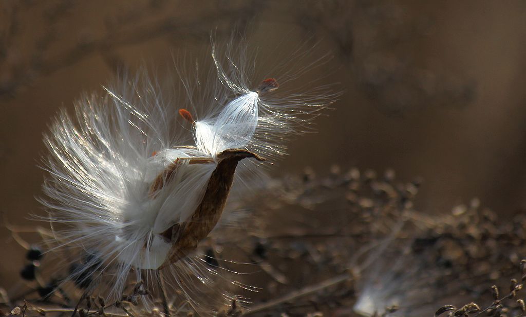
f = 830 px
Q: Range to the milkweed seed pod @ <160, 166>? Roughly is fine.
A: 33 centimetres
